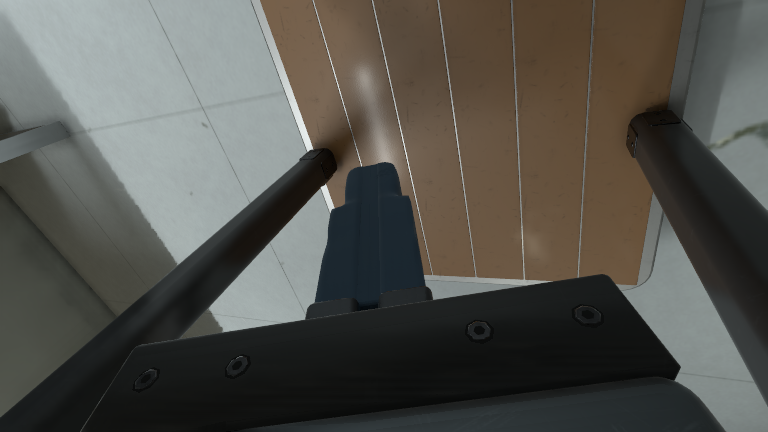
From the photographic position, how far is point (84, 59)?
2.989 ft

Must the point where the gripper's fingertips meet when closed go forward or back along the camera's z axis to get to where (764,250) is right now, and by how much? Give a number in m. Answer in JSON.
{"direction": "forward", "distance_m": 0.082}

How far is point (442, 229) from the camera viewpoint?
2.194 ft

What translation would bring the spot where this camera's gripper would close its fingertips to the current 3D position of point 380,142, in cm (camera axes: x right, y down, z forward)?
(-0.3, -11.7, 45.5)

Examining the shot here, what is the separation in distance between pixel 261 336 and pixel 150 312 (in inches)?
13.91

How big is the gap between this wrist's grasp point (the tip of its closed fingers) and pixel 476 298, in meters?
0.093

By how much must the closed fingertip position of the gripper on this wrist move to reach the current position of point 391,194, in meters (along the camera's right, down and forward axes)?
(0.006, 0.003, -0.031)

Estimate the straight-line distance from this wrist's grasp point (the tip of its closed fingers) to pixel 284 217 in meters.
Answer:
0.396

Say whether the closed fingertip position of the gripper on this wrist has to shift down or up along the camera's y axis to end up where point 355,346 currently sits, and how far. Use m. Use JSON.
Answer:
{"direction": "down", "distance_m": 0.033}

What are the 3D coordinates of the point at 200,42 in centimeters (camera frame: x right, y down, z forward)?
(-40.2, -38.0, 77.3)

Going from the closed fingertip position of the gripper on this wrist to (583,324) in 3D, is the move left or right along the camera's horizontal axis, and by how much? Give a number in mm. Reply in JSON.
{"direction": "right", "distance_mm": 35}

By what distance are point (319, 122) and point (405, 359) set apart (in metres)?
0.609

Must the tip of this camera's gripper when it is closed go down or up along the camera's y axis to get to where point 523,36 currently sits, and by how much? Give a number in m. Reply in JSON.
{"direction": "up", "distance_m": 0.222}

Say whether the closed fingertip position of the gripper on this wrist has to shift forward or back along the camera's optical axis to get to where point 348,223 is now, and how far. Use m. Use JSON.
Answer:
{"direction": "back", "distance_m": 0.042}

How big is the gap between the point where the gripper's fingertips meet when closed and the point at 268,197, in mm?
398

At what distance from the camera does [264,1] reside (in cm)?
53.7

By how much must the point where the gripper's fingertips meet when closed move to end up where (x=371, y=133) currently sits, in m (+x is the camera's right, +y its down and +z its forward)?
(-0.018, -0.131, 0.451)

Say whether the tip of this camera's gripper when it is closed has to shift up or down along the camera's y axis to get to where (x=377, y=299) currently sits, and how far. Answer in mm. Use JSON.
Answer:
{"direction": "down", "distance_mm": 30}

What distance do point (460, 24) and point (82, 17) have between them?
3.032ft

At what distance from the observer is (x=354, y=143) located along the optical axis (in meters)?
0.627
